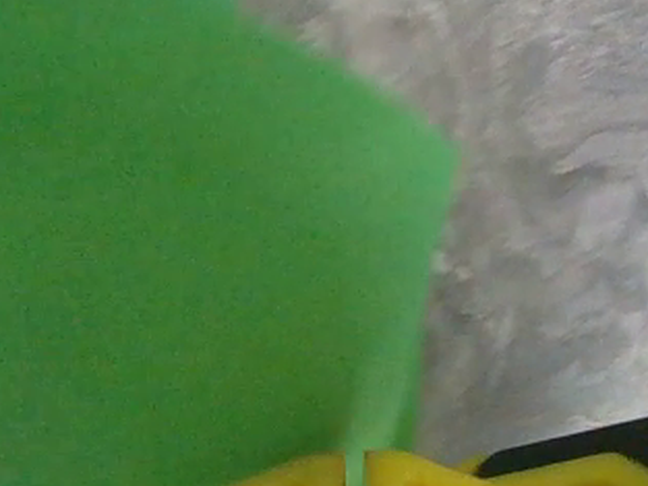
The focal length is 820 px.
1. How far does point (433, 298) lie from the point of view of this shot? Measure in cm. Tell me briefly.
From the viewpoint of this photo, point (433, 298) is 13.9 cm away.
2. How far does point (160, 389) lie from the point of view of this shot? Measure in cm. Tell me briefly.
From the viewpoint of this photo, point (160, 389) is 9.7 cm away.
3. How far does point (541, 207) lie from the point of view of this shot? Measure in cm. Tell me briefly.
From the viewpoint of this photo, point (541, 207) is 15.4 cm away.
4. How far does point (17, 333) lie from the point of view of this shot? Measure in cm. Tell me briefly.
From the viewpoint of this photo, point (17, 333) is 8.3 cm away.
